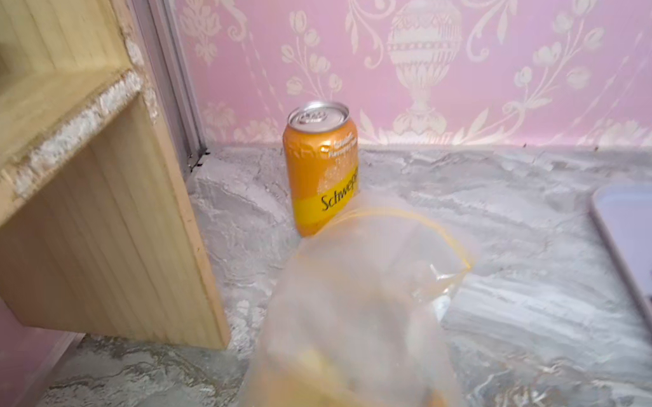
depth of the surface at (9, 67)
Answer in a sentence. Its depth is about 21.0 centimetres.
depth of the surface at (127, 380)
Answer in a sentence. Its depth is about 31.0 centimetres.
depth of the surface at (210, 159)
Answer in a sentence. Its depth is about 56.4 centimetres.
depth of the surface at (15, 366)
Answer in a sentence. Its depth is about 33.7 centimetres.
